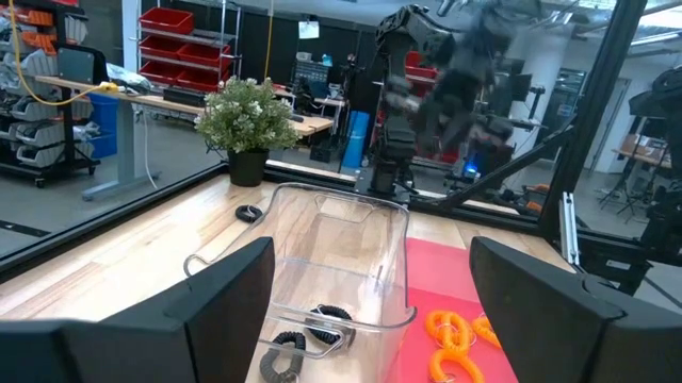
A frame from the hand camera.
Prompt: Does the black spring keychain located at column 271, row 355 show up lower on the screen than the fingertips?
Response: Yes.

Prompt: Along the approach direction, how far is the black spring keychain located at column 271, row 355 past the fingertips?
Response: For the fingertips to be even with the black spring keychain located at column 271, row 355, the arm must advance 15.2 cm.

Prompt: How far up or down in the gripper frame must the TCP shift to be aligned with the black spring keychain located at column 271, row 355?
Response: The up/down move of the end effector in its own frame that lines it up with the black spring keychain located at column 271, row 355 is 19.4 cm down.

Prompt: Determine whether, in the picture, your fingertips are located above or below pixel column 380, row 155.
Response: In the picture, the fingertips are below pixel column 380, row 155.

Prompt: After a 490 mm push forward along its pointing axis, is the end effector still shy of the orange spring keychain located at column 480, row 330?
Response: no

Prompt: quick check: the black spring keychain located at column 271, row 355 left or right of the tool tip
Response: Aligning the TCP with the black spring keychain located at column 271, row 355 requires a shift to the left.

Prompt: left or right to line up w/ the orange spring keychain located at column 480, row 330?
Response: Horizontally, the orange spring keychain located at column 480, row 330 is offset from the gripper to the right.

